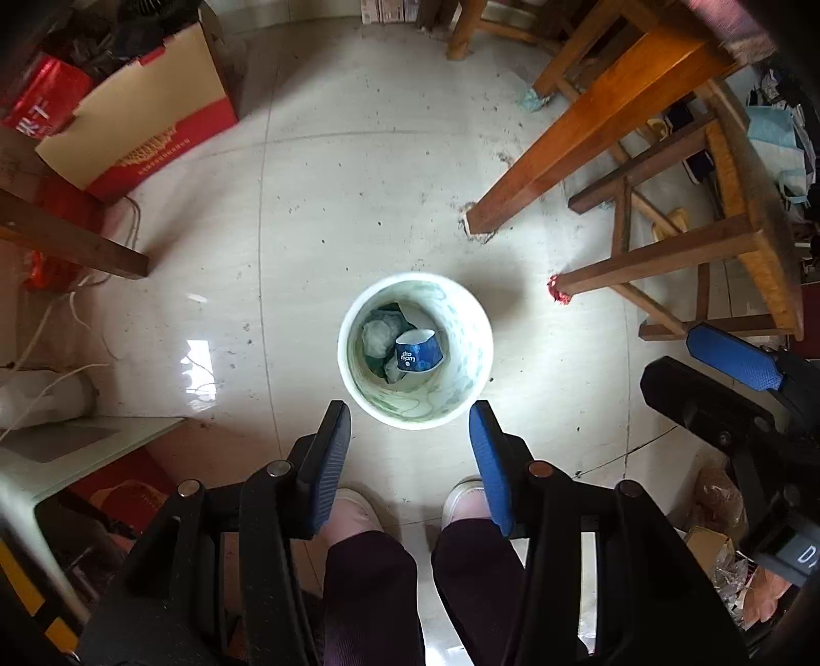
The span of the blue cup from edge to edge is 67 millimetres.
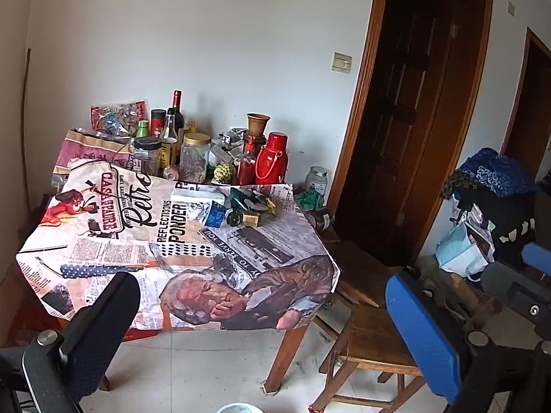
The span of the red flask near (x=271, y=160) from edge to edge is 105 millimetres.
